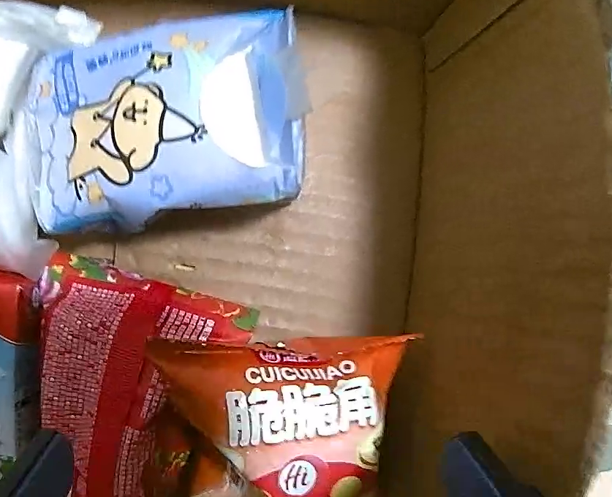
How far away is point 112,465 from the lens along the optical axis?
12.4 centimetres

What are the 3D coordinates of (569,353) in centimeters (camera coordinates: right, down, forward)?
(5.9, 2.1, 8.6)

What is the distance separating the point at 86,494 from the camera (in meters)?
0.12

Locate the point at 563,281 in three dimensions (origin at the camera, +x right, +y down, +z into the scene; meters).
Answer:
(0.060, 0.006, 0.092)

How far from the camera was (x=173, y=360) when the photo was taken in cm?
11.7

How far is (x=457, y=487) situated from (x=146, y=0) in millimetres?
199

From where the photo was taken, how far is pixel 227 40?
0.414 feet

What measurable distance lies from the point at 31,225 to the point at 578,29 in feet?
0.55

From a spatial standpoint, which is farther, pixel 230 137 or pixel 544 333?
pixel 230 137

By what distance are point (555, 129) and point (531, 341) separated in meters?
0.05

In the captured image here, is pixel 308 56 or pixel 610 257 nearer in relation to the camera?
pixel 610 257

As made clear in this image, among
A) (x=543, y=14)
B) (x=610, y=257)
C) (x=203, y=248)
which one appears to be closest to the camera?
(x=610, y=257)

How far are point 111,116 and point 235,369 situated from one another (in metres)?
0.08

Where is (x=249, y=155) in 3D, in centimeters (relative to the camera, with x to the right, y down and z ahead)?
(-1.6, -2.7, 12.6)

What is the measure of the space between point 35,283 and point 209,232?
65 millimetres

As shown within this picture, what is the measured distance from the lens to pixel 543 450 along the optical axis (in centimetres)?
8.5

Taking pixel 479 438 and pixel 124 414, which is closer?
pixel 479 438

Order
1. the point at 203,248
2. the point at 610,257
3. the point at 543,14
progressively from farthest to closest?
the point at 203,248 > the point at 543,14 > the point at 610,257

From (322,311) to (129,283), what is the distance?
0.07 meters

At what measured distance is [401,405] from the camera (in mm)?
158

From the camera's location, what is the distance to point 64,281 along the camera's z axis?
132 millimetres

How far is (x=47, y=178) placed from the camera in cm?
12.0

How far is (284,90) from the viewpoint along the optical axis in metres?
0.13
